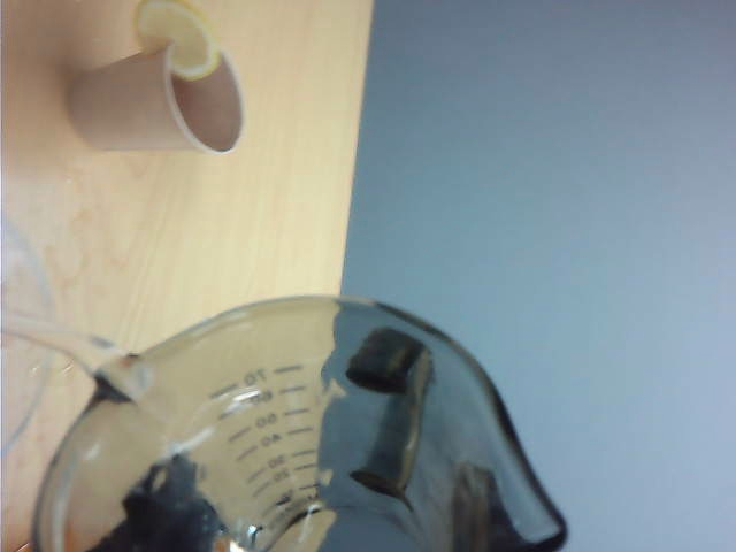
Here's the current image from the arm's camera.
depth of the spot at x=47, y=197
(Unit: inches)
about 13.0 inches
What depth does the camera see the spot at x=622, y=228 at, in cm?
about 73.5 centimeters
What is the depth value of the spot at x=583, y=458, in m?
about 0.733 meters
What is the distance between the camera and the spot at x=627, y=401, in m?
about 0.717 meters
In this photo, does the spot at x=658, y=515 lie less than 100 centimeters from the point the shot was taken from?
yes
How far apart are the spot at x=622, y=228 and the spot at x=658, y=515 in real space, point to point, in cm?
about 38.7 centimeters
